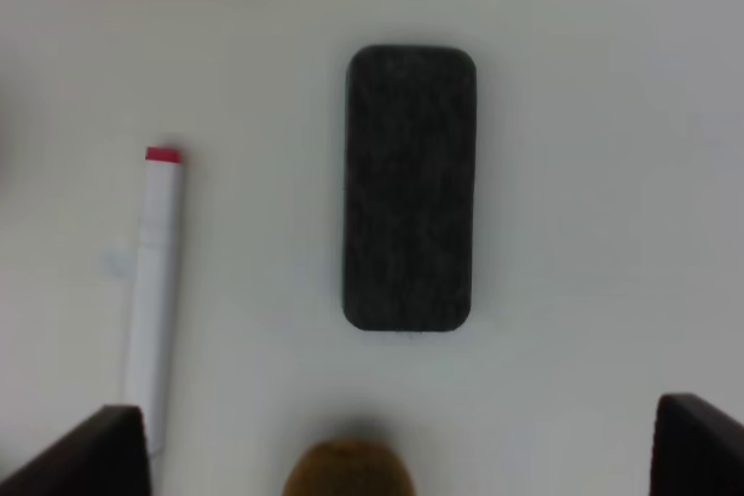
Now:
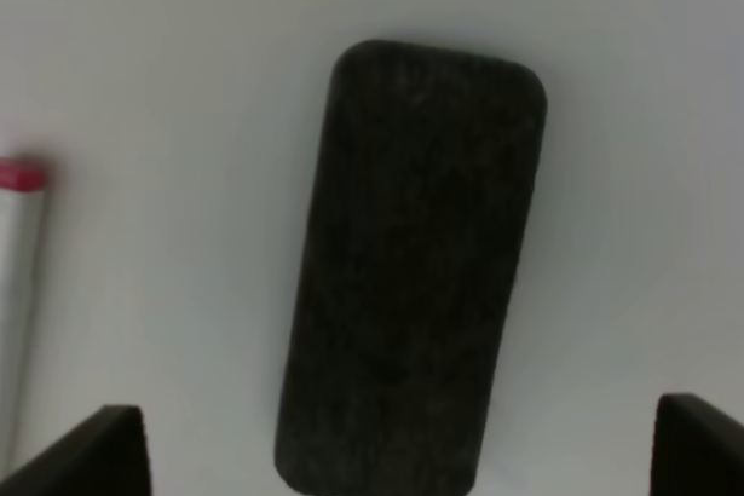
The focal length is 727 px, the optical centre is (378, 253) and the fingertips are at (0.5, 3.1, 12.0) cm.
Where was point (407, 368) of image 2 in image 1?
[419, 238]
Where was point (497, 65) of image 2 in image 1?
[442, 50]
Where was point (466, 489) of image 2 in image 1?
[466, 313]
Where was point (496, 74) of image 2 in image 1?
[442, 55]
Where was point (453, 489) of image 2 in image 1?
[457, 313]
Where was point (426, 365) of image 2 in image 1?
[430, 237]
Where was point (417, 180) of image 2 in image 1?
[408, 123]
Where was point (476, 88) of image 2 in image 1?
[432, 64]
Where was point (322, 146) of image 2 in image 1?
[346, 109]
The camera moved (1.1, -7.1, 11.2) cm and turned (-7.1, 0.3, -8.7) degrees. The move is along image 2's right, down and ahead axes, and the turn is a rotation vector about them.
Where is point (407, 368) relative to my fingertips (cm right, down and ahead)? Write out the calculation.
Match in image 1: (419, 238)
Lens distortion: small
Corrected for the turn = (419, 238) rotated by (7.1, -0.3, 8.7) degrees = (424, 154)
Shift in y = 154 - 368 = -214 px
Pixels from centre = 154 - 253 = -99 px
Depth = (focal length · move down - pixels from centre · move ahead) / shift = (727 · (-7.1) - (-99) · 11.2) / (-214) = (-5161.7 - (-1108.8)) / (-214) = -4052.9 / (-214) = 18.9 cm
Right of the camera = (x - centre x) · depth / focal length = (407 - 378) · 18.9 / 727 = 0.8 cm
Down from the camera = (y - centre y) · depth / focal length = (368 - 253) · 18.9 / 727 = 3.0 cm
Offset = (right, down, depth) - fingertips = (0.8, 3.0, 18.9) - (0.5, 3.1, 12.0) = (0.3, -0.1, 6.9) cm
Is that point where the fingertips would close? no
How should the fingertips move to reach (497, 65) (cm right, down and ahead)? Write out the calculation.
Match in image 1: (442, 50)
Lens distortion: small
Corrected for the turn = (442, 50) rotated by (7.1, -0.3, 8.7) degrees = (479, -38)
Shift in y = -38 - 65 = -103 px
Pixels from centre = -38 - 253 = -291 px
Depth = (focal length · move down - pixels from centre · move ahead) / shift = (727 · (-7.1) - (-291) · 11.2) / (-103) = (-5161.7 - (-3259.2)) / (-103) = -1902.5 / (-103) = 18.5 cm
Right of the camera = (x - centre x) · depth / focal length = (497 - 378) · 18.5 / 727 = 3.0 cm
Down from the camera = (y - centre y) · depth / focal length = (65 - 253) · 18.5 / 727 = -4.8 cm
Offset = (right, down, depth) - fingertips = (3.0, -4.8, 18.5) - (0.5, 3.1, 12.0) = (2.5, -7.9, 6.5) cm
Is that point where the fingertips would close? no
